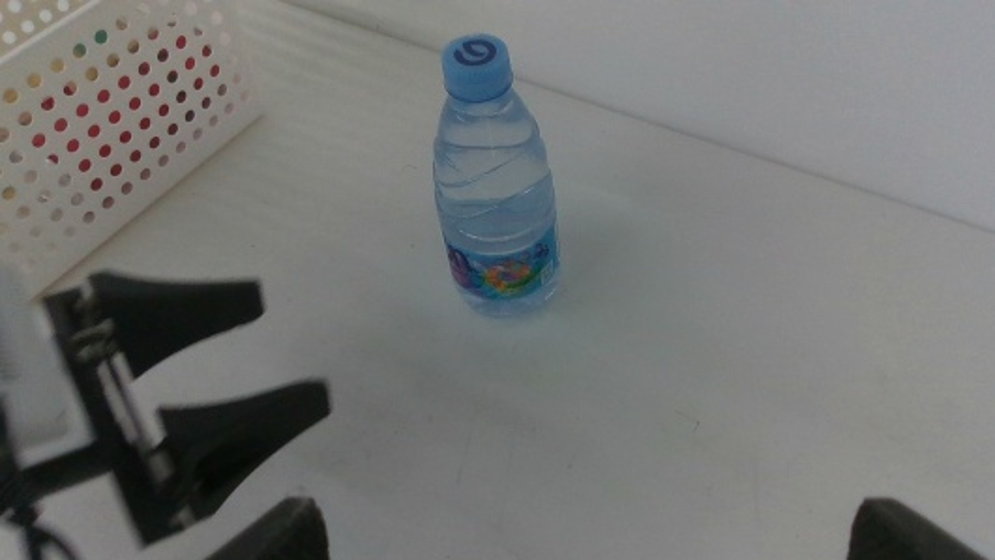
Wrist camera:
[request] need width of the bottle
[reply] 58 mm
